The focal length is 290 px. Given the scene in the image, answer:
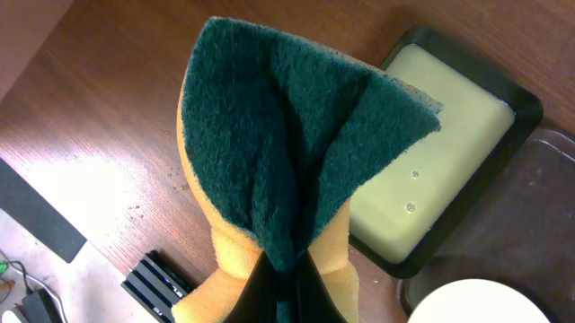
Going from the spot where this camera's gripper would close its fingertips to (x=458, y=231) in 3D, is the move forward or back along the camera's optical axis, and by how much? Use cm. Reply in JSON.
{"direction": "forward", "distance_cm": 28.2}

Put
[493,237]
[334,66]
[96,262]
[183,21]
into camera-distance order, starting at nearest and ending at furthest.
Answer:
[334,66] → [493,237] → [183,21] → [96,262]

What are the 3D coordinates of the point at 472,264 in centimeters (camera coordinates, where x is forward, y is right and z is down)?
(37.4, 23.8, 13.2)

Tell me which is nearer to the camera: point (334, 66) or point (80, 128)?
point (334, 66)

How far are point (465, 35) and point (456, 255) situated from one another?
0.292 metres

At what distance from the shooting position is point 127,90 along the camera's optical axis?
1.444ft

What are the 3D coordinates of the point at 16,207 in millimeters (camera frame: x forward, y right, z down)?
(1387, -1303, 218)

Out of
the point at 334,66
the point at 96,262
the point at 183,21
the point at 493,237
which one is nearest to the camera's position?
the point at 334,66

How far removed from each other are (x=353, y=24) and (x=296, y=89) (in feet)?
1.226

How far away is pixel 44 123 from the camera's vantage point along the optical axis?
45.5 centimetres

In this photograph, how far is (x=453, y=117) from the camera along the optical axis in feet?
1.248

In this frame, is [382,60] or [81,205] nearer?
[382,60]

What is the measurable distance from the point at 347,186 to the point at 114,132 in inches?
17.98

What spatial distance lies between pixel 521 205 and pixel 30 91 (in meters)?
0.734

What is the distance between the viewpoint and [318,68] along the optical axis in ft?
0.271

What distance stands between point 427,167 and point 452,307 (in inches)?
7.14

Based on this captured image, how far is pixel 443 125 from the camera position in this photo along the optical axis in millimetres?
381

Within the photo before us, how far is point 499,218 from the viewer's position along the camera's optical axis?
0.372 meters

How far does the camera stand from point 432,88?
1.262 feet

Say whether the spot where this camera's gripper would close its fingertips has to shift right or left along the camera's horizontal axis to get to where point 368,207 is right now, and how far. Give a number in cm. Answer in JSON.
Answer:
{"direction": "right", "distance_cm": 10.9}

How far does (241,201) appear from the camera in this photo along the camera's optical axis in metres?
0.084

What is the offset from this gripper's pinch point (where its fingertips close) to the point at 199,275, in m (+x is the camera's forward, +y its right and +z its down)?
(0.323, -0.126, 0.130)

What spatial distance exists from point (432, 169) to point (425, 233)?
0.085 metres

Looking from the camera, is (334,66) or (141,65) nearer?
(334,66)

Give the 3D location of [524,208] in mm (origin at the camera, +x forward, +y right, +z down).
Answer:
(368, 302, 59)

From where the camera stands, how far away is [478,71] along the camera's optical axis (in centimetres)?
36.4

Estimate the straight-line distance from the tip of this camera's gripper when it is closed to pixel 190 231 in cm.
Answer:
36.2
